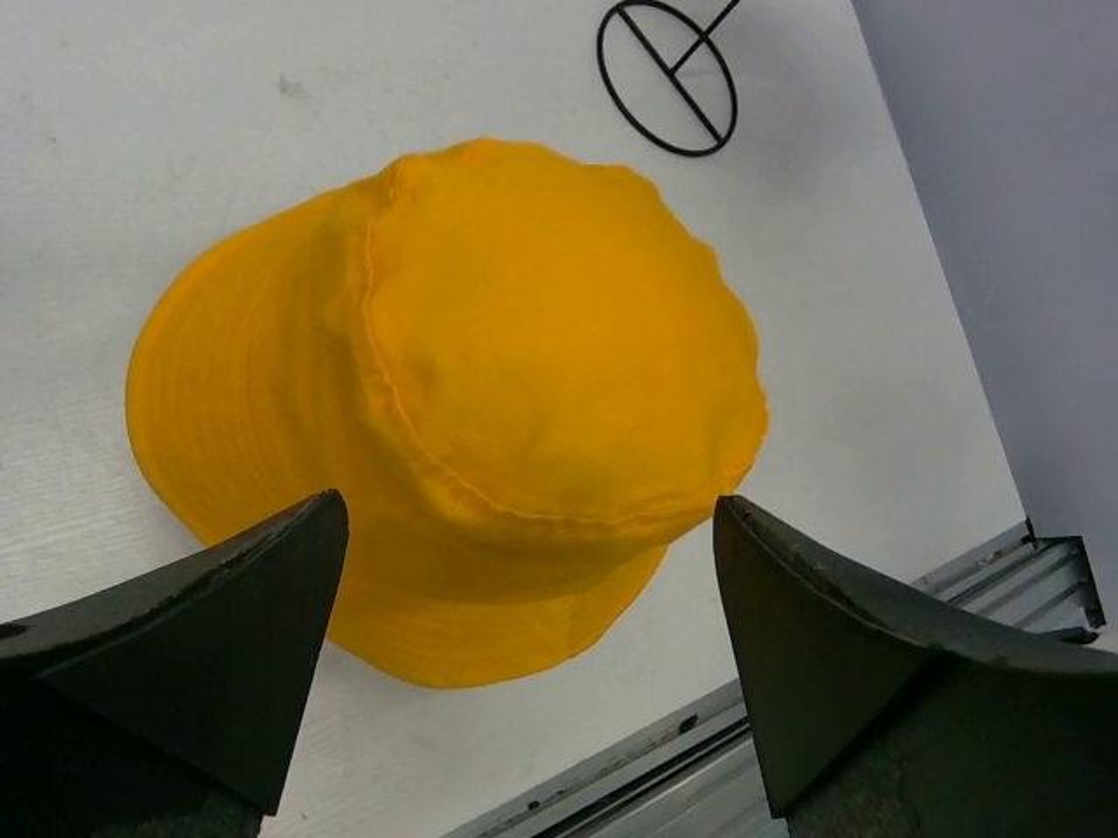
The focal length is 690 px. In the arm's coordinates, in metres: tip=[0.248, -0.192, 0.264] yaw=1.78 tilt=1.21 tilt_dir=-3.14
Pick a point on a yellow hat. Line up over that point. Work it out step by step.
Yellow hat: pixel (474, 367)
Going straight down, the gripper lands at: (453, 529)
Gap right in the image ≈ -0.004 m
Gap up in the image ≈ 0.040 m
Image right, in the arm's axes = (cos(yaw), sin(yaw)) = (cos(1.78), sin(1.78)) = (-0.208, 0.978)
Image up, in the arm's axes = (-sin(yaw), cos(yaw)) = (-0.978, -0.208)
Move = gap right × image right + gap up × image up = -0.004 × (-0.208, 0.978) + 0.040 × (-0.978, -0.208) = (-0.038, -0.012) m
Goal = tip + move = (0.248, -0.192) + (-0.038, -0.012) = (0.210, -0.204) m
Distance to move = √((-0.038)² + (-0.012)²) = 0.040 m
Lined up before moving (within 0.02 m)? 0.040 ≥ 0.02, so no
